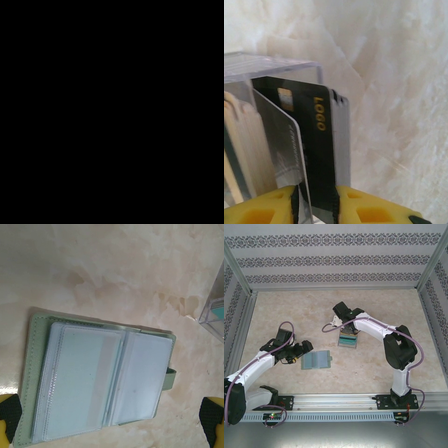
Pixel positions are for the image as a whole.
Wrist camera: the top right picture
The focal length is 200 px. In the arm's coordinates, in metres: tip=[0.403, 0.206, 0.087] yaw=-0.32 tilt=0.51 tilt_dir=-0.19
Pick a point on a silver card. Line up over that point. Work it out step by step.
Silver card: at (282, 148)
Spot straight below the gripper: (313, 190)
Error right in the image ≈ -0.010 m
Error up in the image ≈ 0.020 m
Image right, in the arm's axes = (cos(yaw), sin(yaw)) = (cos(-0.32), sin(-0.32)) = (0.949, -0.315)
Image up, in the arm's axes = (-sin(yaw), cos(yaw)) = (0.315, 0.949)
Move = error right · image right + error up · image up = -0.010 · (0.949, -0.315) + 0.020 · (0.315, 0.949) = (-0.003, 0.022) m
New position = tip + move = (0.403, 0.206) + (-0.003, 0.022) = (0.400, 0.228) m
Length of the move = √((-0.003)² + 0.022²) = 0.022 m
Lined up before moving (within 0.02 m)? 0.022 ≥ 0.02, so no
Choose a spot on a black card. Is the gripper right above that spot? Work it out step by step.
Black card: at (317, 143)
Spot straight below the gripper: (313, 190)
Error right in the image ≈ 0.002 m
Error up in the image ≈ 0.026 m
Image right, in the arm's axes = (cos(yaw), sin(yaw)) = (cos(-0.32), sin(-0.32)) = (0.949, -0.315)
Image up, in the arm's axes = (-sin(yaw), cos(yaw)) = (0.315, 0.949)
Move = error right · image right + error up · image up = 0.002 · (0.949, -0.315) + 0.026 · (0.315, 0.949) = (0.010, 0.024) m
New position = tip + move = (0.403, 0.206) + (0.010, 0.024) = (0.413, 0.230) m
Length of the move = √(0.010² + 0.024²) = 0.026 m
Lined up (within 0.02 m)? 0.026 ≥ 0.02, so no
